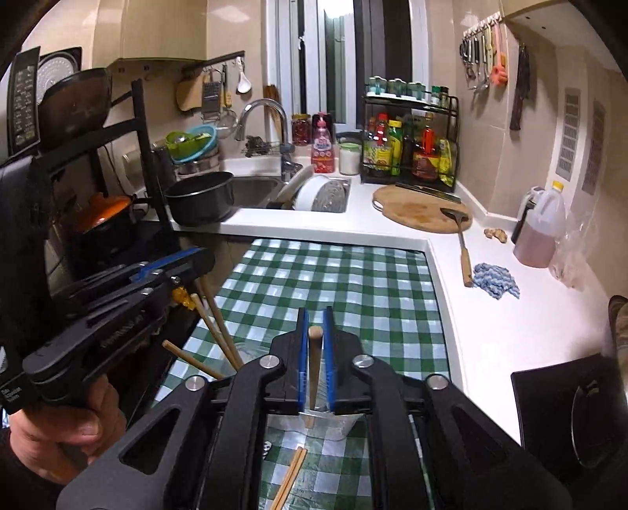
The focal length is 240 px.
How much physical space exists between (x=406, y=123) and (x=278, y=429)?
1.072 m

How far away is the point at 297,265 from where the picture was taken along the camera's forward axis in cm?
59.3

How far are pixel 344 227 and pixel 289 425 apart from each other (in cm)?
49.7

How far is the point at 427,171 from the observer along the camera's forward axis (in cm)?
84.8

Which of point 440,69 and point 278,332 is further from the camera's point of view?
point 440,69

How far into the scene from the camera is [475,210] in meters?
0.668

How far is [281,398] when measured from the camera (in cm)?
6.5

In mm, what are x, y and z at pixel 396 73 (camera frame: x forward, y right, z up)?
(834, 387, 856)

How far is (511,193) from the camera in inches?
21.04

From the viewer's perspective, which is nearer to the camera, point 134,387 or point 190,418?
point 190,418

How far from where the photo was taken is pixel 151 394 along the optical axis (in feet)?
1.985

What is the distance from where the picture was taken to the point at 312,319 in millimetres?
455

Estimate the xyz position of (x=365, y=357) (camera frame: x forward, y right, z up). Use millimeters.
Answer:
(80, 19, -37)

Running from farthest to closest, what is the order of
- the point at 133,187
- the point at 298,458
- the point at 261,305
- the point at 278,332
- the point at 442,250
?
the point at 133,187
the point at 442,250
the point at 261,305
the point at 278,332
the point at 298,458

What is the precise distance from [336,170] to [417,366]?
0.922 metres

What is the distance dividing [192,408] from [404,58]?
4.236 feet

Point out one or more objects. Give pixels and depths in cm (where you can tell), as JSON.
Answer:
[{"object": "round-ended wooden utensil", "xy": [314, 369]}, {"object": "green-checked bench", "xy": [353, 290], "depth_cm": 51.4}]

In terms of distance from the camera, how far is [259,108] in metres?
0.981
